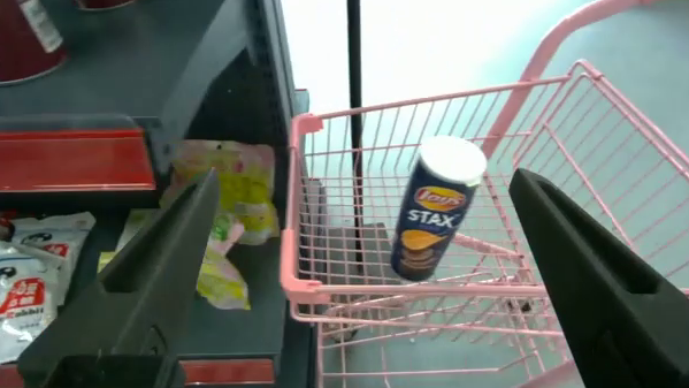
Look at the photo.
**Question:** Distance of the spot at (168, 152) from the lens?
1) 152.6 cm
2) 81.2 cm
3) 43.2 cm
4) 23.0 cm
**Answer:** 4

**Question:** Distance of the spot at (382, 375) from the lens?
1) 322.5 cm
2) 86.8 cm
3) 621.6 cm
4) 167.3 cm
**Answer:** 2

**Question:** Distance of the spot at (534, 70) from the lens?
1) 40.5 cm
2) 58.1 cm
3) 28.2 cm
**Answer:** 2

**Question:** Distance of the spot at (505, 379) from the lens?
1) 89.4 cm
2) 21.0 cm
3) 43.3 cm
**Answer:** 1

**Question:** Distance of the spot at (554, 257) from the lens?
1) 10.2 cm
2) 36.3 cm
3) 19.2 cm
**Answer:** 1

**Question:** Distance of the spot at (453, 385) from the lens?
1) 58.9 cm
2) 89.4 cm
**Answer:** 2

